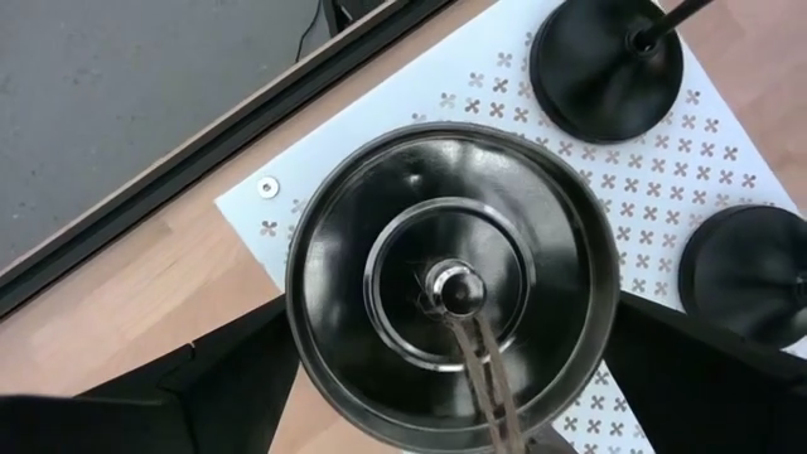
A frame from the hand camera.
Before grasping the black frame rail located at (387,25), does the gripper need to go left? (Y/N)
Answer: Y
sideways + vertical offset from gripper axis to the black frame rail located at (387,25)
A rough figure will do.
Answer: You'd move 3 centimetres left and 10 centimetres up.
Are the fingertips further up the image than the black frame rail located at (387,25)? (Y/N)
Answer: N.
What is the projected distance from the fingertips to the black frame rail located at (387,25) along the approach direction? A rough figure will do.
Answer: I'd say 24 centimetres.
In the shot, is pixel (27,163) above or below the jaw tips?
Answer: Pixel (27,163) appears above the jaw tips in the shot.
